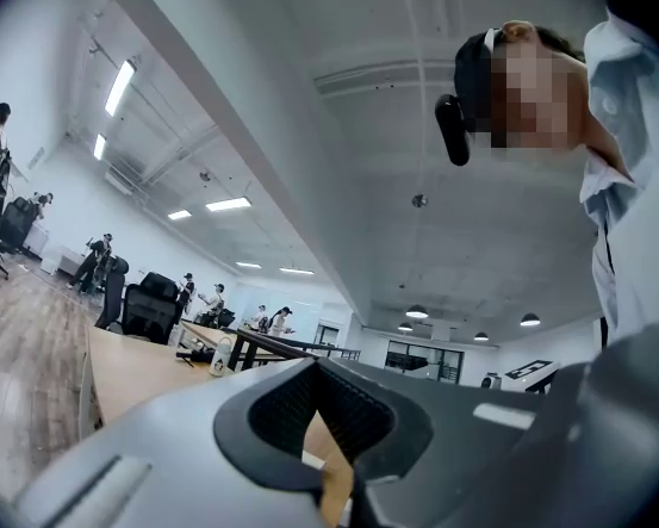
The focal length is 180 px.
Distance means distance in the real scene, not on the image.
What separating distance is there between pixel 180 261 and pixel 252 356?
5505 mm

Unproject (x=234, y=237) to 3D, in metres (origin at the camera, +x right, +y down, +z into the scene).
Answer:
(-3.447, -0.976, 5.960)

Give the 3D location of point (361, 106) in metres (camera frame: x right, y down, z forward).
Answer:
(0.425, -1.908, 1.779)

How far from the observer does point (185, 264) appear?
477.7cm

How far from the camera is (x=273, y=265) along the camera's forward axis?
21.679ft

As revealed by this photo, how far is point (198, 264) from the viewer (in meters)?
5.215

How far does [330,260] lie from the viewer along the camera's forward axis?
2.510 m

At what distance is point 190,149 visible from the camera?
93.72 inches

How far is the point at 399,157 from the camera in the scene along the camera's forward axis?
7.592ft

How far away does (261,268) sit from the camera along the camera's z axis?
21.610 feet

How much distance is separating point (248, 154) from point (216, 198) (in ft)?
12.563

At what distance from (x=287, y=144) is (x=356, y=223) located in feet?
7.671

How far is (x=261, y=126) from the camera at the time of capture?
1.028 metres

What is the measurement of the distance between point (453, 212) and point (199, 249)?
23.126 feet

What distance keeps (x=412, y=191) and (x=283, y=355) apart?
3017 mm

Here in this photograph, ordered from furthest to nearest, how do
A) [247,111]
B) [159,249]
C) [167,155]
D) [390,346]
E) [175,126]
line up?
[390,346]
[159,249]
[167,155]
[175,126]
[247,111]

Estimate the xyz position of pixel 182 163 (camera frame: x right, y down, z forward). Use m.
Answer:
(-3.171, -2.258, 2.922)

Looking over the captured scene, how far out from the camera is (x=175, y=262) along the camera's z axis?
4.477 metres

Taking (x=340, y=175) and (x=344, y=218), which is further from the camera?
(x=344, y=218)

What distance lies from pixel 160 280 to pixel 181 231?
16.001 feet

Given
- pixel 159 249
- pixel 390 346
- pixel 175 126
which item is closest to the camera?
pixel 175 126

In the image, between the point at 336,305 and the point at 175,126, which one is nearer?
the point at 175,126
